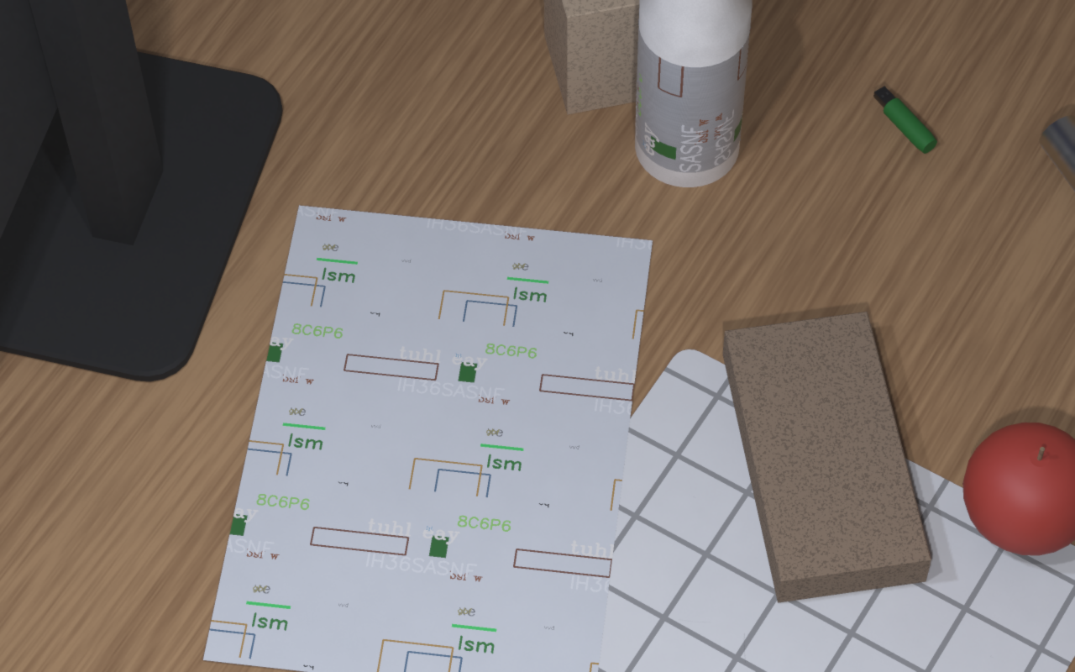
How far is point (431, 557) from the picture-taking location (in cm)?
147.9

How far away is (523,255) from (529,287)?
23 mm

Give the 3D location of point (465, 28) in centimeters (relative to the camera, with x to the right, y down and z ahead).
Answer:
(-4.4, -19.0, 167.4)

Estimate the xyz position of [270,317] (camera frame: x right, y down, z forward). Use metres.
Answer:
(-0.154, -0.011, 1.564)

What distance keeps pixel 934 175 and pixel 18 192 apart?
0.54 meters

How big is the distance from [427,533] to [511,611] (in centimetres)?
6.6

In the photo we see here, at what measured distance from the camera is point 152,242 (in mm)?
1581

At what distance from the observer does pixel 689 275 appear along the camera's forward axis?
62.07 inches

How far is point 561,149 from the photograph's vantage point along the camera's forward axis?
162.5cm

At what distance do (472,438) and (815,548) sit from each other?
206 mm

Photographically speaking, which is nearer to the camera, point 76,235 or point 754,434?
point 754,434

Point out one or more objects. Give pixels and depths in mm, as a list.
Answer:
- plug [905,120]: 1619 mm

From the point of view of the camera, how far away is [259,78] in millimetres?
1643

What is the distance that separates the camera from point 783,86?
1.65m

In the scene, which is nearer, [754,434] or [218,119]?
[754,434]

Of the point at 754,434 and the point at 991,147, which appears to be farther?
the point at 991,147

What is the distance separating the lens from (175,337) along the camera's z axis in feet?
5.07

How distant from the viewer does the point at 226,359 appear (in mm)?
1549
